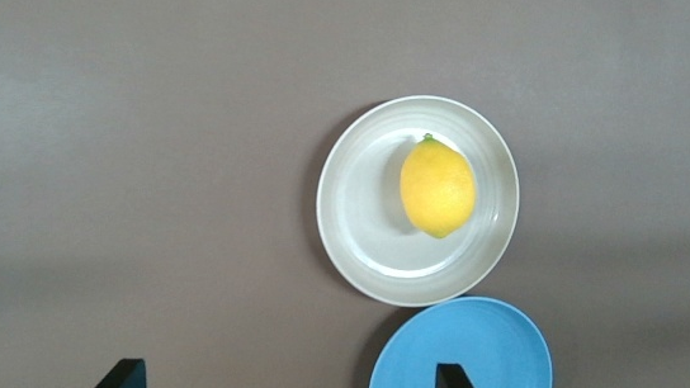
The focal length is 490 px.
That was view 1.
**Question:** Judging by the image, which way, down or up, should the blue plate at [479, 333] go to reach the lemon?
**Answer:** Up

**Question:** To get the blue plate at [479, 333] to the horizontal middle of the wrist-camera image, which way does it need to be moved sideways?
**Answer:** Left

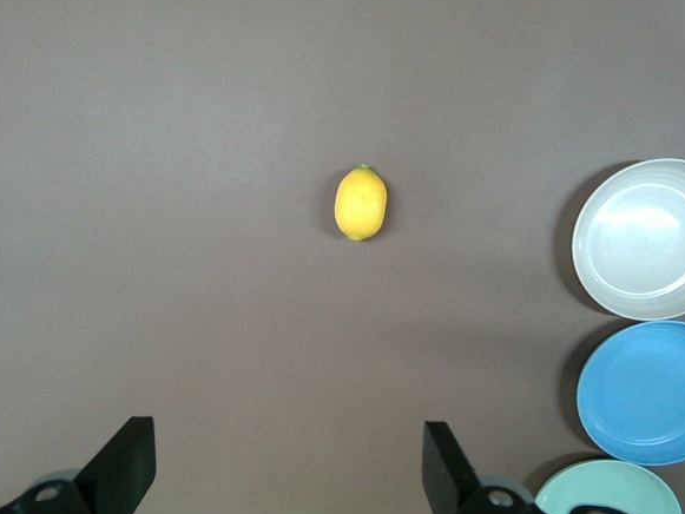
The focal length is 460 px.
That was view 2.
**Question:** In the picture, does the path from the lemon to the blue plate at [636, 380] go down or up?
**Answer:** Down

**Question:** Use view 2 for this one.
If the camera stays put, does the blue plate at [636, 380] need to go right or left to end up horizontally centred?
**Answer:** Left

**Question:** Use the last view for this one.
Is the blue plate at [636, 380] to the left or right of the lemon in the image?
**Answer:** Right

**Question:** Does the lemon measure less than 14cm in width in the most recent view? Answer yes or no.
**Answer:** Yes

